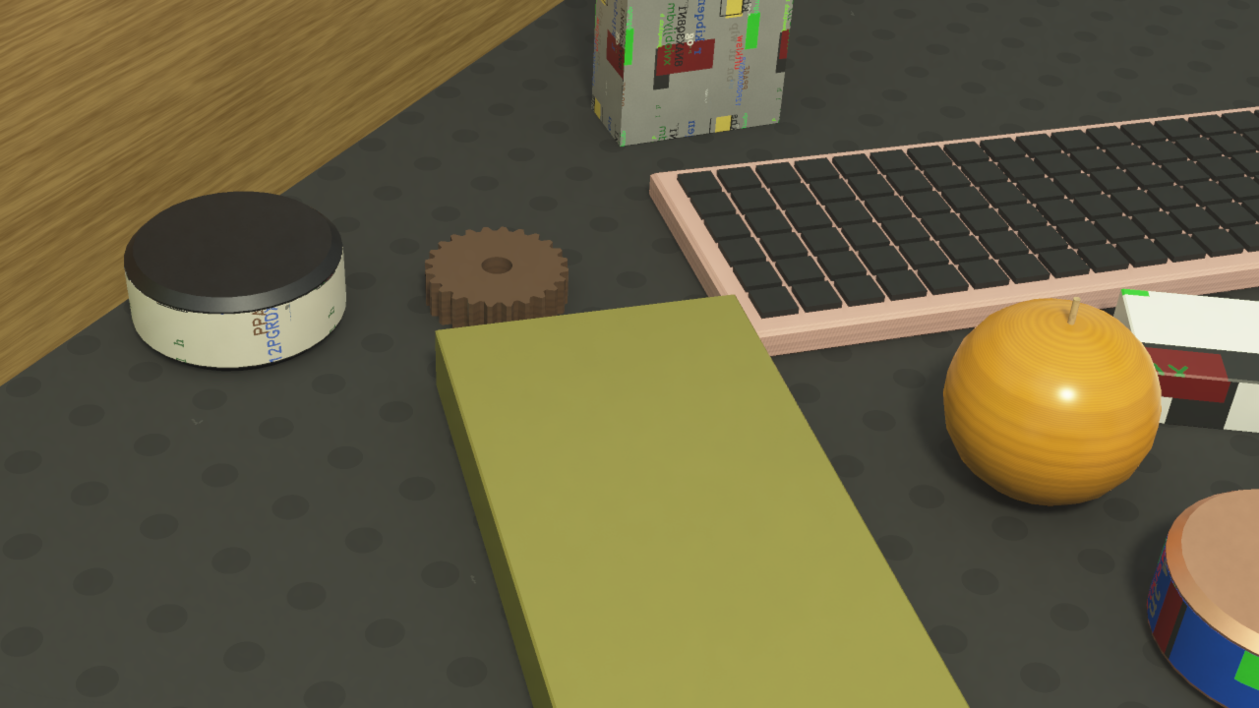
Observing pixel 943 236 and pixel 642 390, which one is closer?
pixel 642 390

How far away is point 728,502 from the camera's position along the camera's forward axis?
0.560 m

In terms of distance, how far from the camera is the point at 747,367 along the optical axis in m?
0.621

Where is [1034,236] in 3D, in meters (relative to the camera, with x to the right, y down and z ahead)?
(0.177, -0.051, 0.726)

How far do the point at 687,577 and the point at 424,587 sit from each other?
0.092 metres

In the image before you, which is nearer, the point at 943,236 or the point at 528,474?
the point at 528,474

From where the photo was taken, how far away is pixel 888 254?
0.708 meters

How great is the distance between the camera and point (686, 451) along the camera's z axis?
58.0 centimetres

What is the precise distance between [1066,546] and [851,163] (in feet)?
0.792

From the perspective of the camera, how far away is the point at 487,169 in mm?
781

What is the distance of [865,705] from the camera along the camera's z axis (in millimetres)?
491

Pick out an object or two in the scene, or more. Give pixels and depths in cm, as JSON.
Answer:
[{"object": "gear", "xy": [495, 278], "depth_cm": 68.0}]

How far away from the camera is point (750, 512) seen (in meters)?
0.557

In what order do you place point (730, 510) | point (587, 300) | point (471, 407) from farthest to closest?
1. point (587, 300)
2. point (471, 407)
3. point (730, 510)

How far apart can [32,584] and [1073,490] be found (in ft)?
1.164

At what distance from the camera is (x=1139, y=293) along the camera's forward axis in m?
0.680

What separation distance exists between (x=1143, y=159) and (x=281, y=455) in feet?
1.408

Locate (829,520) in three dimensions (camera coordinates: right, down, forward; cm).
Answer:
(6.7, 5.6, 55.6)
